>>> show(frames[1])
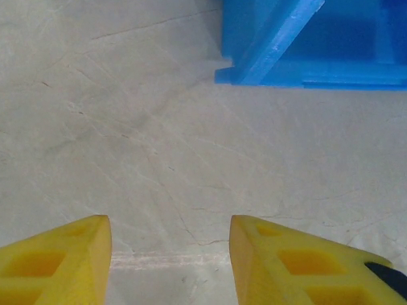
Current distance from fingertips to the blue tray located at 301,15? The fingertips are 9.2 cm from the blue tray located at 301,15.
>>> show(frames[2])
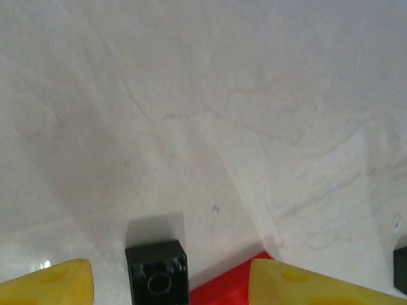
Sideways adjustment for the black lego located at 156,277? 0.7 cm left to line up with the black lego located at 156,277.
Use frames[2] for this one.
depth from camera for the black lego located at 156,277 About 18.9 cm from the camera.
